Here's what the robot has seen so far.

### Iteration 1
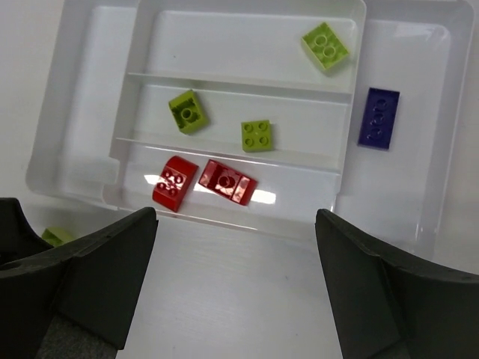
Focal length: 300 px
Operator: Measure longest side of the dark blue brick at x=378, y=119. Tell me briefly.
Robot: The maximum extent of the dark blue brick at x=378, y=119 is roughly 0.063 metres.

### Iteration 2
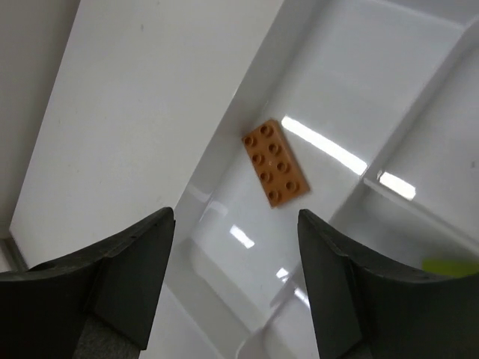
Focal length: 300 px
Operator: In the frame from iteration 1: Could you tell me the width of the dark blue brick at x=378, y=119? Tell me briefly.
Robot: The true width of the dark blue brick at x=378, y=119 is 0.031 metres.
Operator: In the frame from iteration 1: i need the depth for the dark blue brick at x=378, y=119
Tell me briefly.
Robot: The dark blue brick at x=378, y=119 is at a depth of 0.316 metres.
